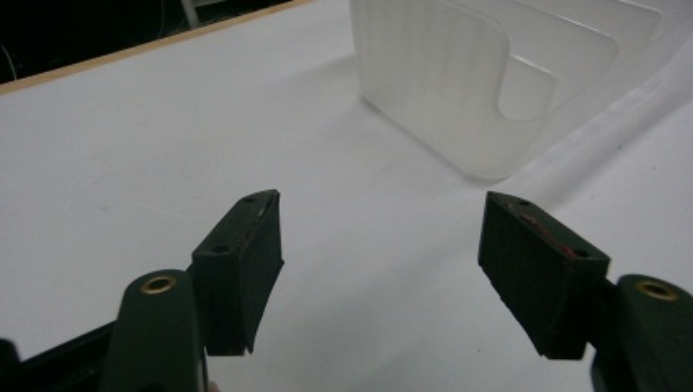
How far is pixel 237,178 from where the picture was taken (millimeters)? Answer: Roughly 220 millimeters
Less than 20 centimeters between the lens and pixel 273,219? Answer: Yes
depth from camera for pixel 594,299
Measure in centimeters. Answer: Roughly 6.9 centimeters
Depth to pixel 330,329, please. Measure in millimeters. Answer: Roughly 158 millimeters
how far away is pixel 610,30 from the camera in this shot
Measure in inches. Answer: Roughly 8.8 inches
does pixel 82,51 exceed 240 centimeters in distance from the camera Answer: No
